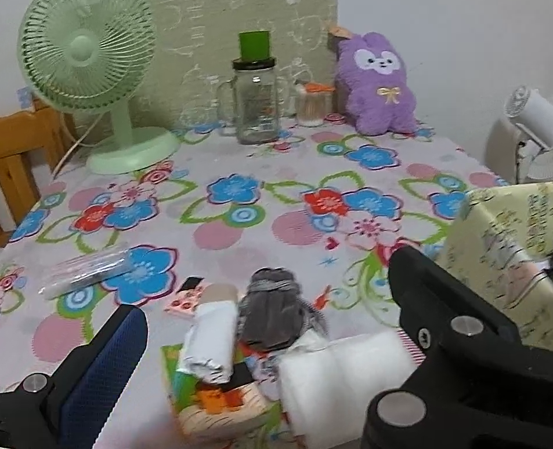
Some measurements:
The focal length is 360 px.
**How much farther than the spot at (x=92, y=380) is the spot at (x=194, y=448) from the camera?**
115 mm

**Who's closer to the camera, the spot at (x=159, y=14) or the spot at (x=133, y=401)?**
the spot at (x=133, y=401)

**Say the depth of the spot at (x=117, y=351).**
92 mm

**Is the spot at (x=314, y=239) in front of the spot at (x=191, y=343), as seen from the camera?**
no

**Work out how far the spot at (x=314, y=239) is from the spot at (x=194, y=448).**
237 mm

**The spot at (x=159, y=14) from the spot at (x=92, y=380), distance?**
677 mm

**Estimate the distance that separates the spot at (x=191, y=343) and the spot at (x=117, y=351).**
130 mm

